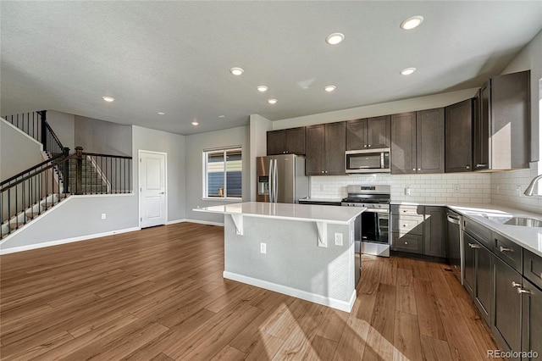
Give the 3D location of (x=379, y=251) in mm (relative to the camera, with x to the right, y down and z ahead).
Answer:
(1813, 1178, 3801)

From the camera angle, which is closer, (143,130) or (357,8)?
(357,8)

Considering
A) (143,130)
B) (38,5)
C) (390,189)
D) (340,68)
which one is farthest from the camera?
(143,130)

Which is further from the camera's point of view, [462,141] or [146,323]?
[462,141]

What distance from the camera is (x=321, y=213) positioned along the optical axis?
2.32 m

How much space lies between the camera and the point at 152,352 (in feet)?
5.44

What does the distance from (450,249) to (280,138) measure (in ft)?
11.5

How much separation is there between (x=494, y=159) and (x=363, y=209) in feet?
5.10

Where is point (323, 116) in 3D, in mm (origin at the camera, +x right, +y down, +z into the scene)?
(1124, -1379, 4922)

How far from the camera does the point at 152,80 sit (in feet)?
10.7

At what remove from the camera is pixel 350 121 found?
4.29 m

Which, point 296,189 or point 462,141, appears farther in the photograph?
point 296,189

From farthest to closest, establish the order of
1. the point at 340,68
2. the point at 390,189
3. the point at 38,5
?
the point at 390,189 > the point at 340,68 > the point at 38,5

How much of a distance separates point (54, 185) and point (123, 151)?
2079 millimetres

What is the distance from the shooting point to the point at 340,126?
4.38m

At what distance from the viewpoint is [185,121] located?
5.50 meters

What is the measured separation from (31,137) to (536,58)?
938 cm

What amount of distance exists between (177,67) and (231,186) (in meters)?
3.80

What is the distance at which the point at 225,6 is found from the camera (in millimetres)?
1863

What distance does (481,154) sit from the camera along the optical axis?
2.81 metres

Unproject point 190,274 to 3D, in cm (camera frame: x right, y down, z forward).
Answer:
(-108, 126, 308)

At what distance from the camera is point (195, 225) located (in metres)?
6.47

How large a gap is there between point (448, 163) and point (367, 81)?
70.0 inches
